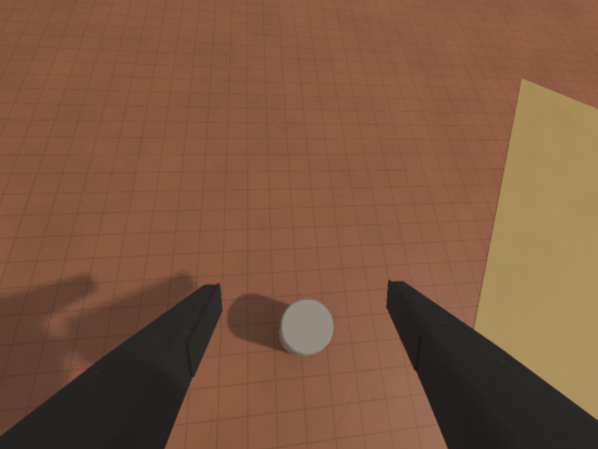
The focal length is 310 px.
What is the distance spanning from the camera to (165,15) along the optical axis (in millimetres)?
353

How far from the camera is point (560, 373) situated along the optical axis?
0.228 m

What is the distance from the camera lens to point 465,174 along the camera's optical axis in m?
0.296

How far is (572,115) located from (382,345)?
13.94 inches

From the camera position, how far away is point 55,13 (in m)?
0.340

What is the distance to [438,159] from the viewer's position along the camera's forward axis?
301 mm

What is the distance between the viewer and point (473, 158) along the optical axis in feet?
1.001

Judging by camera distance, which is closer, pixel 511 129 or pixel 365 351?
pixel 365 351

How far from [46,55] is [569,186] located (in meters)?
0.537

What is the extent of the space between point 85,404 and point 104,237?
212mm

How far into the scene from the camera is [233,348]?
22.1cm

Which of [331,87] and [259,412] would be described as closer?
[259,412]

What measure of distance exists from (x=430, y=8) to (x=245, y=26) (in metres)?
0.253

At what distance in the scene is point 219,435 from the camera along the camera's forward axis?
0.201 m

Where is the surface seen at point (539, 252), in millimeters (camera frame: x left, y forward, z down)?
(-215, 267, 25)

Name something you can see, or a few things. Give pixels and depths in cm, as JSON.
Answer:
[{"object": "cylinder", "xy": [306, 327], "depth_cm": 18.8}]

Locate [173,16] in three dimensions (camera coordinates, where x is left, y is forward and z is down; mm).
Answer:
(141, 353, -235)

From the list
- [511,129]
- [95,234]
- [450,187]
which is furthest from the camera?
[511,129]
